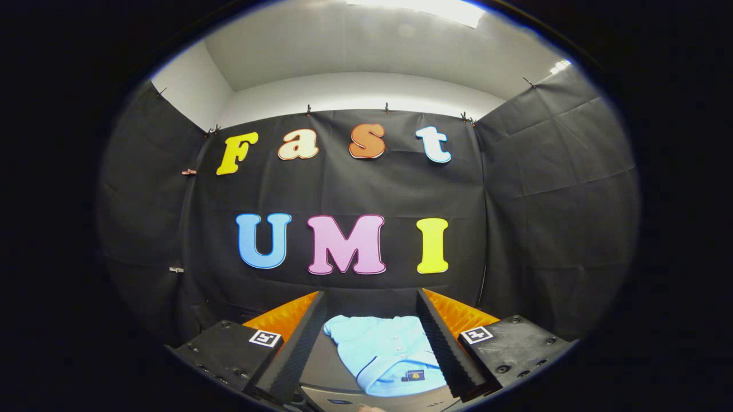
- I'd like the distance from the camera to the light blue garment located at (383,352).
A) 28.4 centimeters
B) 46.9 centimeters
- A
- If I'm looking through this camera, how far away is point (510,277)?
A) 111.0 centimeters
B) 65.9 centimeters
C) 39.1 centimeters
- B
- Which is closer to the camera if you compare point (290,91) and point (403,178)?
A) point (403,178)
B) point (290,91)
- A
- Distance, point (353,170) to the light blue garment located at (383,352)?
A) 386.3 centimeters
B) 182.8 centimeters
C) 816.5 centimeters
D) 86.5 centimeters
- D
